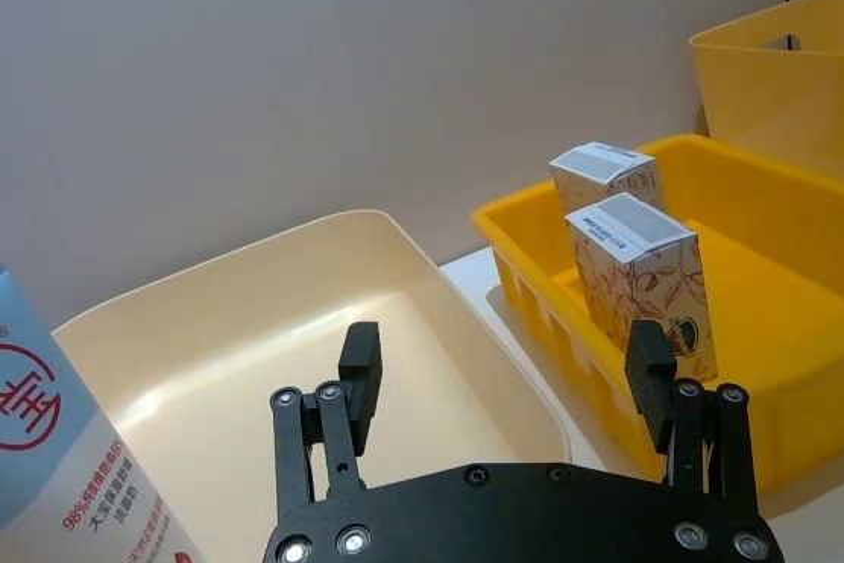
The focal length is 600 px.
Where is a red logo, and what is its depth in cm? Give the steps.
Location: (28, 392)
Opposite edges: (30, 352), (30, 448)
Size in the image = 448 - 352 = 96 px
Real size ≈ 3.3 cm
Distance from the camera = focal length × real size / size in the image = 600 × 3.3 / 96 = 20.6 cm
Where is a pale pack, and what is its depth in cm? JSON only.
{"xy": [85, 522], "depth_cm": 20.0}
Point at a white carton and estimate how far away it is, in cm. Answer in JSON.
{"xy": [595, 172], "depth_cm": 33.9}
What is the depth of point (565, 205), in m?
0.38
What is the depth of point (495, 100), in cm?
48.9
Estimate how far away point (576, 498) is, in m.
0.12
